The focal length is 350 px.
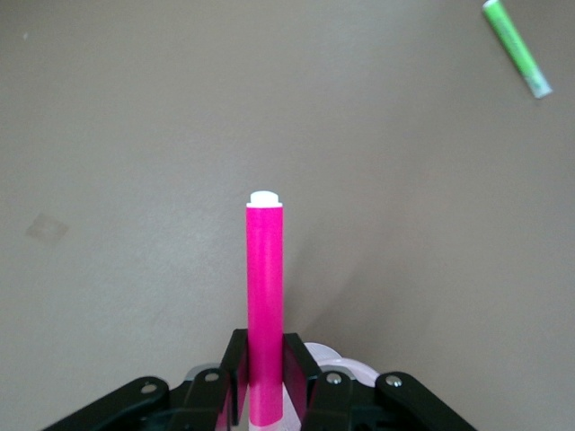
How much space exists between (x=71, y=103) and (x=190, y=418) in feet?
1.125

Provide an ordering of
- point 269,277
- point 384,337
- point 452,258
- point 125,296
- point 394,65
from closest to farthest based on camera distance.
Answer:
point 269,277, point 125,296, point 384,337, point 452,258, point 394,65

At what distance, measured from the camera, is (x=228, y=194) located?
334mm

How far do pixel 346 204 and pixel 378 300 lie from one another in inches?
3.87

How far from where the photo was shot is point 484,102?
39.1cm

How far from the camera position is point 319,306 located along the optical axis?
1.069ft

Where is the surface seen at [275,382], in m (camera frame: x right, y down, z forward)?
(-0.006, 0.066, 0.140)

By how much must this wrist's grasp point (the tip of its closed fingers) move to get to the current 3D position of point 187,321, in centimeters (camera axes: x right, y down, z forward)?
(-8.1, 2.9, 14.4)

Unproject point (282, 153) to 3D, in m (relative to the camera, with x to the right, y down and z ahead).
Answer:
(-0.008, -0.066, 0.349)

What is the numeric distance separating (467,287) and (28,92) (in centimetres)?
46.6

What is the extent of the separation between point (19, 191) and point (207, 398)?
310 millimetres

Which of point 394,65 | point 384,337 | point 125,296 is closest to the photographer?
point 125,296

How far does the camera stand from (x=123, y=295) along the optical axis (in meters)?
0.305

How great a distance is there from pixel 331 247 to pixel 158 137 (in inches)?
7.77

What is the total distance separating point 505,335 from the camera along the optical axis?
34.5 cm

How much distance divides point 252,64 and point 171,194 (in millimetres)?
161

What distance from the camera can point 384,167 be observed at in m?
0.360

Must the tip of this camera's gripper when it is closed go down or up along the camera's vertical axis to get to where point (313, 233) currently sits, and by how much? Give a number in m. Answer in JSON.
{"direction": "up", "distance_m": 0.049}

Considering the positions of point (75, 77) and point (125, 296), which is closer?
point (125, 296)

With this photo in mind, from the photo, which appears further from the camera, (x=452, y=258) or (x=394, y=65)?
(x=394, y=65)

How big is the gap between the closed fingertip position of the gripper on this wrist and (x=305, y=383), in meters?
0.052

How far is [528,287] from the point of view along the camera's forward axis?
0.357 meters

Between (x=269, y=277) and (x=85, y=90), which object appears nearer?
(x=269, y=277)

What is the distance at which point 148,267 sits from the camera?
1.025 ft

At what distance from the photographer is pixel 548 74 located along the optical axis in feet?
1.342

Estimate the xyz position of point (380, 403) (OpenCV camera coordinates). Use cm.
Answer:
(2.7, 5.5, 10.3)

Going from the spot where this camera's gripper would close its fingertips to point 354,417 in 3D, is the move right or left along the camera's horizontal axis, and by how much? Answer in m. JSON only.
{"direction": "right", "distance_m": 0.029}
